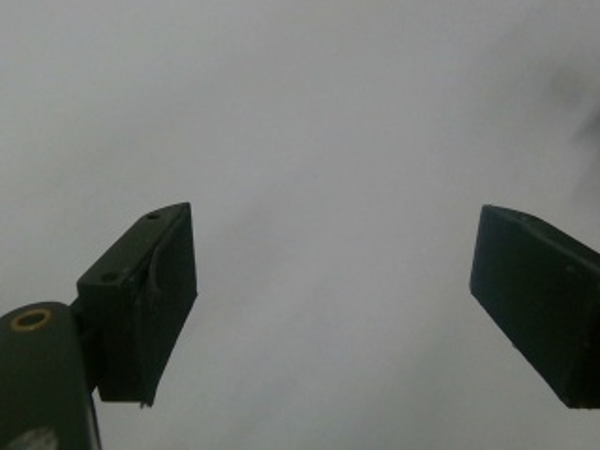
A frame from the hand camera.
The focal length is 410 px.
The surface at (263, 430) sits 17.2 centimeters from the camera.
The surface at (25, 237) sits 19.1 centimeters from the camera.
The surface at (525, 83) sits 30.9 centimeters from the camera.
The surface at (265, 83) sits 26.2 centimeters from the camera.
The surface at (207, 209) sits 21.4 centimeters from the camera.
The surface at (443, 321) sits 20.9 centimeters from the camera.
